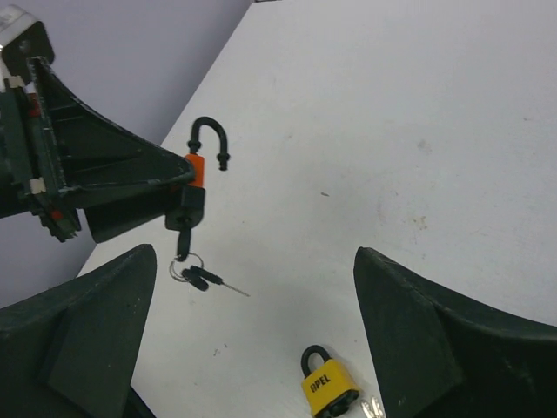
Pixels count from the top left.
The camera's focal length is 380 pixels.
What's the camera depth reading for the surface at x=493, y=43, in inches? -> 18.2 inches
I want to know how far the surface at x=531, y=307 is from the camera. [inches] -> 13.0 inches
Given 50 inches, is the surface at x=267, y=166 nearer the camera than that? Write 1 for yes and 0 for no. -> 1
Depth to the surface at x=253, y=277, please. [inches] -> 19.1 inches
Of the surface at x=207, y=104 and the surface at x=389, y=252, which one is farther from the camera? -> The surface at x=207, y=104
If I'm looking through this camera, how far away is the surface at x=191, y=286, in inches? -> 20.9 inches
